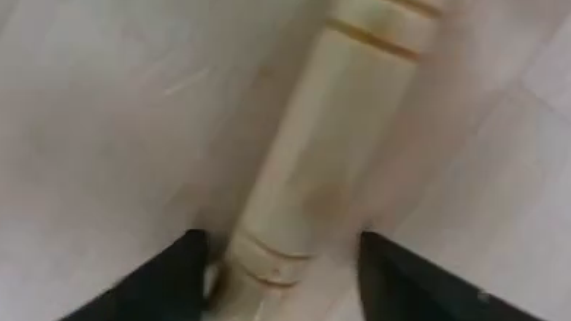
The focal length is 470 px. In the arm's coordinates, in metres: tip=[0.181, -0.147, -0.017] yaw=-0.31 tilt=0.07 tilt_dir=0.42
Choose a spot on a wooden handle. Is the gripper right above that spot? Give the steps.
Wooden handle: at (376, 35)
Going straight down, the gripper lands at: (280, 252)
Error right in the image: about 0.015 m
Error up in the image: about 0.049 m
Image right, in the arm's axes = (cos(yaw), sin(yaw)) = (cos(-0.31), sin(-0.31)) = (0.952, -0.305)
Image up, in the arm's axes = (-sin(yaw), cos(yaw)) = (0.305, 0.952)
Move = error right * image right + error up * image up = 0.015 * (0.952, -0.305) + 0.049 * (0.305, 0.952) = (0.029, 0.042) m
Goal = tip + move = (0.181, -0.147) + (0.029, 0.042) = (0.210, -0.105) m
Length of the move = sqrt(0.029^2 + 0.042^2) = 0.051 m
Lined up (within 0.02 m)? 0.051 >= 0.02, so no
